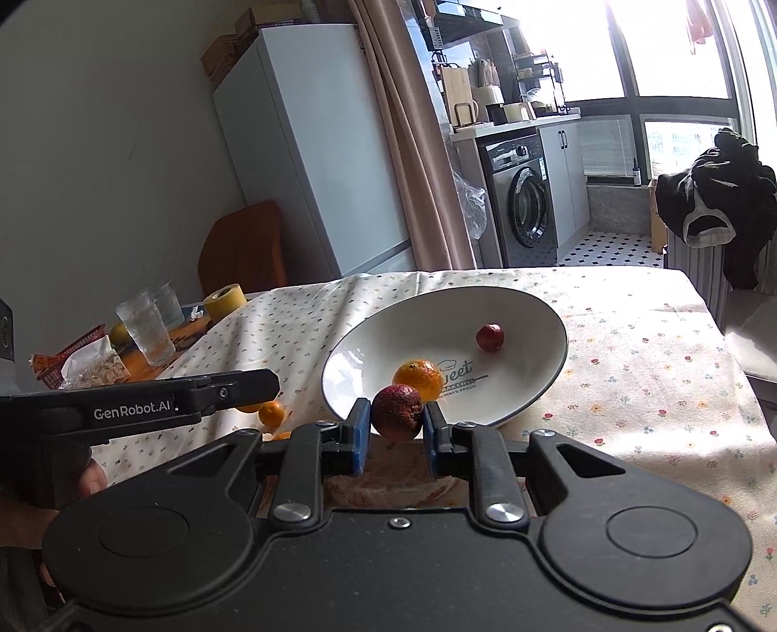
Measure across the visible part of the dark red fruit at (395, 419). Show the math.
Real size ~ 2.2 cm
Endpoints: (393, 442), (399, 384)
Size in the image = sqrt((399 - 393)**2 + (442 - 384)**2) = 58 px
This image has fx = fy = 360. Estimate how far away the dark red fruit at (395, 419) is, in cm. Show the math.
Depth = focal length * real size / size in the image = 360 * 2.2 / 58 = 13.7 cm
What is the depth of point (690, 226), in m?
0.765
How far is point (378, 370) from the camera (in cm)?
33.1
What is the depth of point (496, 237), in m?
1.620
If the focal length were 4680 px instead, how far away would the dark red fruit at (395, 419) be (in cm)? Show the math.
Depth = focal length * real size / size in the image = 4680 * 2.2 / 58 = 177.5 cm
